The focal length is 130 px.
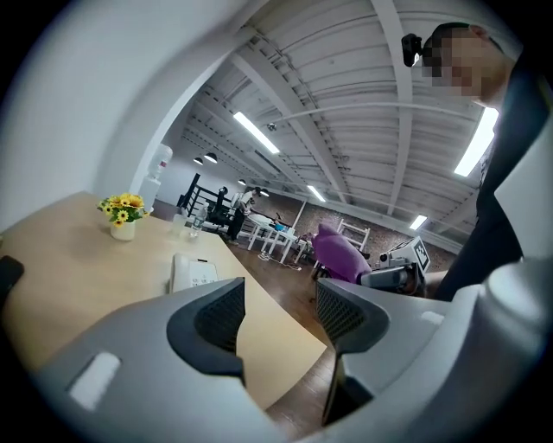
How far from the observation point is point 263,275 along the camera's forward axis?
2419mm

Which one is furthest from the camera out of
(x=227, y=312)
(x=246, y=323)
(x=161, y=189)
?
(x=161, y=189)

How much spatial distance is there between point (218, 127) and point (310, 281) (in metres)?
5.491

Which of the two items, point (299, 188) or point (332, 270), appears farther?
point (299, 188)

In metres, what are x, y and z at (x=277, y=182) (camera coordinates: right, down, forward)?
(0.001, -1.540, 5.636)

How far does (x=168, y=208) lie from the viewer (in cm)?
328.4

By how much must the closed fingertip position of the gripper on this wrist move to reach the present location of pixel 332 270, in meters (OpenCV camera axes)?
(0.092, 0.043, 0.109)

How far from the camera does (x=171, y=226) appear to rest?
0.693 metres

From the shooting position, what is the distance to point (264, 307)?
451mm

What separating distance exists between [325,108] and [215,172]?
209.62 inches

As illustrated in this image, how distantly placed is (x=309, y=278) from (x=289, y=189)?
3736 mm

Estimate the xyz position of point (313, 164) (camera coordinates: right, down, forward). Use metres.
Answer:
(1.075, -1.607, 3.713)

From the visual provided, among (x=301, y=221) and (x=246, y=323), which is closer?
(x=246, y=323)

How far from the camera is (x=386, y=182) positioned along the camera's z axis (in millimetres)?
2602

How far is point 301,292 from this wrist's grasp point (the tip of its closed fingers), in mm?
2699

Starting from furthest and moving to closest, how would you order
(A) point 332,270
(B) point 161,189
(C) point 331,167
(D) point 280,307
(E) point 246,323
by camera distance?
1. (B) point 161,189
2. (C) point 331,167
3. (D) point 280,307
4. (E) point 246,323
5. (A) point 332,270

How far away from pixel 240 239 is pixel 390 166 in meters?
4.285

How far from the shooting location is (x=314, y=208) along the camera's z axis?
17.439ft

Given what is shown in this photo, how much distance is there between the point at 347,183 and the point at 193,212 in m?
4.860

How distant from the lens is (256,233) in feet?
11.525

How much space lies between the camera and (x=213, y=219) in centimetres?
284.5

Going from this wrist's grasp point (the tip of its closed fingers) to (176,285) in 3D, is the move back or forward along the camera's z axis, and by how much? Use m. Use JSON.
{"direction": "forward", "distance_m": 0.165}

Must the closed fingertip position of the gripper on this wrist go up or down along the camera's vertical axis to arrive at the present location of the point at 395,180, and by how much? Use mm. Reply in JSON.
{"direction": "up", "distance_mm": 827}

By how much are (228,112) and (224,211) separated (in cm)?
256.4

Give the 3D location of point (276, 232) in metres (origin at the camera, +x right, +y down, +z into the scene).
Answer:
(-0.025, 0.426, 3.775)

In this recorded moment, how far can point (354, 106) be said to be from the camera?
107.8 cm
